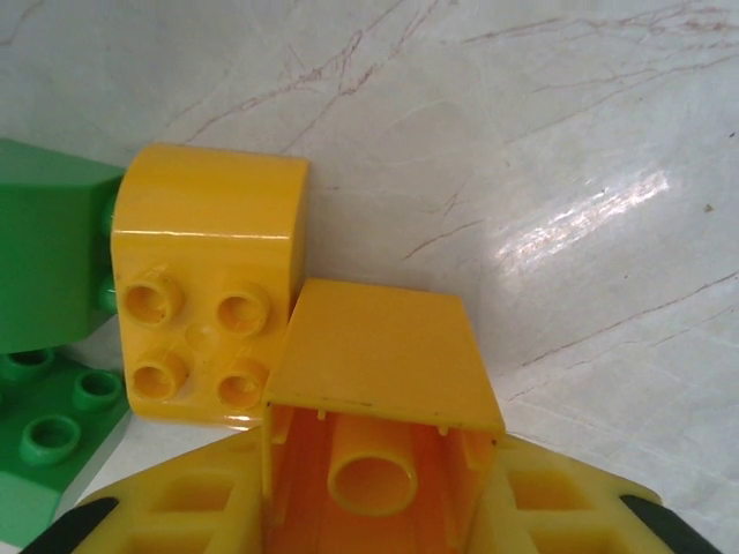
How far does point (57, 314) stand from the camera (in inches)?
3.27

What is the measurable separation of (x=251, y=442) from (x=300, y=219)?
1.61 inches

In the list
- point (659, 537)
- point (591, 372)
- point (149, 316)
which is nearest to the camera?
point (659, 537)

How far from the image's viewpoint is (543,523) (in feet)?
0.188

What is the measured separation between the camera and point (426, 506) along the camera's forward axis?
77 millimetres

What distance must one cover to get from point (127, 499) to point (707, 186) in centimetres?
11.6

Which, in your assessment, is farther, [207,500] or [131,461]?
[131,461]

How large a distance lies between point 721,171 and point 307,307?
3.36 inches

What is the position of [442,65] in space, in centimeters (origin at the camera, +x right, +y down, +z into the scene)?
(1.5, -3.9, 8.3)

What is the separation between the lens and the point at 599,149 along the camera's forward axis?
88mm

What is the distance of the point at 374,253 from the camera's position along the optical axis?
9.8 centimetres

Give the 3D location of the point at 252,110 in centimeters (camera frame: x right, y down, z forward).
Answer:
(-2.1, -3.2, 8.7)

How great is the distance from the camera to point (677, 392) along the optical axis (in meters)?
0.109

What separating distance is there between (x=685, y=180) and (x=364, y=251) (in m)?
0.066

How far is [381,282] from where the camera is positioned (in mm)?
100

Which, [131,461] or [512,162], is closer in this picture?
[512,162]

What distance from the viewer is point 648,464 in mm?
118

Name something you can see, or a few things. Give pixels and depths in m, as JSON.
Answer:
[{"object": "smooth block", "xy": [46, 266], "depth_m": 0.078}, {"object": "studded plate", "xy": [51, 433], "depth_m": 0.091}]
